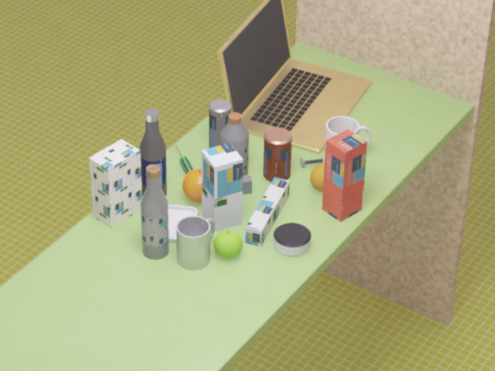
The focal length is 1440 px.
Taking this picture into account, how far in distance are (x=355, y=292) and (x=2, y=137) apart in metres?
1.370

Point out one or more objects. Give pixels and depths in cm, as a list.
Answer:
- mug [194,242]: 310.0 cm
- box [344,175]: 320.6 cm

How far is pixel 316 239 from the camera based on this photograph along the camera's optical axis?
323.8 cm

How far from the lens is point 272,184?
10.894ft

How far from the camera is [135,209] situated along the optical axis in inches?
129.81

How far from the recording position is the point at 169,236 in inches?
127.43

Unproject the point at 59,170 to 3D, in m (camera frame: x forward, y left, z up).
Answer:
(4.693, 0.613, 0.049)

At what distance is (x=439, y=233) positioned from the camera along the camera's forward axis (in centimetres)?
397.3

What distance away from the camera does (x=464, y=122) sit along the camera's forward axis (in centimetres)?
365.2

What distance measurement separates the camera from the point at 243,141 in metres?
3.347

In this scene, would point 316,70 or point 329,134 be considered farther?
point 316,70

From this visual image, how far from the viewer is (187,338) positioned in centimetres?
298.1

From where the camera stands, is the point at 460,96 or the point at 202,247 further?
the point at 460,96

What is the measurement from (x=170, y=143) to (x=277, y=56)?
45.59 inches

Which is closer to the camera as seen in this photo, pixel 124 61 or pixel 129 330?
pixel 129 330

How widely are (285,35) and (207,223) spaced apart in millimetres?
805

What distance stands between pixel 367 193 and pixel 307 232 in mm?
242

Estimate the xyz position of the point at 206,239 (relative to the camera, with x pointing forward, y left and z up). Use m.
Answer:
(3.116, 0.088, -0.118)
